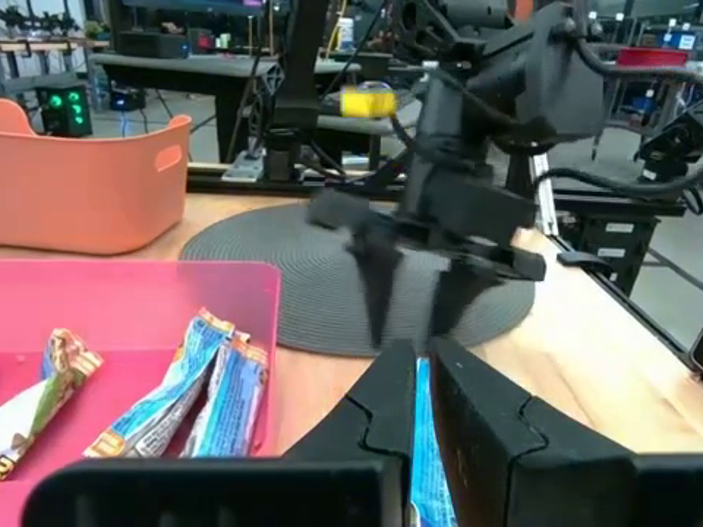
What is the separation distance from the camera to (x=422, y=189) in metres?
0.316

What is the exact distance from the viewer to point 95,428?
0.279m

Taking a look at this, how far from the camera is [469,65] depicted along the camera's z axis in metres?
0.309

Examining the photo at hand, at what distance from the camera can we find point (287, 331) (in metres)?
0.381

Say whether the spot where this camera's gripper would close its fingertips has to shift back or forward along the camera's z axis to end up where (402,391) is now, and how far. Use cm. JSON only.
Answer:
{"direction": "back", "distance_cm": 3.2}

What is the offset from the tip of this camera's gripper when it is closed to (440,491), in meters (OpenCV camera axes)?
(0.032, 0.102, 0.141)

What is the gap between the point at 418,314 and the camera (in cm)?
41.6

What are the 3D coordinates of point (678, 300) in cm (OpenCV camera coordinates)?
(171.8, 19.6, 238.8)

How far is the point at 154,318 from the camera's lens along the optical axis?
1.120 ft

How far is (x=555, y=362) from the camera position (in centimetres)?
36.5

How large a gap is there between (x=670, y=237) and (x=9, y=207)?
368.5 centimetres

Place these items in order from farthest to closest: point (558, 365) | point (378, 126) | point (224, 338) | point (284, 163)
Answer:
point (378, 126), point (284, 163), point (558, 365), point (224, 338)

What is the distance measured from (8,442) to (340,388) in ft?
0.605

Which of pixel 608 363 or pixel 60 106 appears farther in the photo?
pixel 60 106

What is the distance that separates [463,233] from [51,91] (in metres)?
5.243

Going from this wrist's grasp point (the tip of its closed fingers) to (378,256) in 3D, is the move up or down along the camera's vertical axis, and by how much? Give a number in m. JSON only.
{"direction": "up", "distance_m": 0.024}

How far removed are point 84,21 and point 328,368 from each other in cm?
576.9

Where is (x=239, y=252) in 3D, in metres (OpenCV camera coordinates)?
(-0.120, -0.012, 0.516)

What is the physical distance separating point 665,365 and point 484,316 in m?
0.148

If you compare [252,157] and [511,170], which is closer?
[511,170]

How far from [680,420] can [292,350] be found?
0.909 ft

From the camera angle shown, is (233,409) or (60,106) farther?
(60,106)

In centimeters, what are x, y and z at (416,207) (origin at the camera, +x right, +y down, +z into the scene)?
(4.4, -3.8, 31.6)

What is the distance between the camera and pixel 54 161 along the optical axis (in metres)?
0.437

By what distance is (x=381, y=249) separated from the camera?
312 millimetres

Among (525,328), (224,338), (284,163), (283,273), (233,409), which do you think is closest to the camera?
(233,409)

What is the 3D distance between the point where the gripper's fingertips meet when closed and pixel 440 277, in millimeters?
256
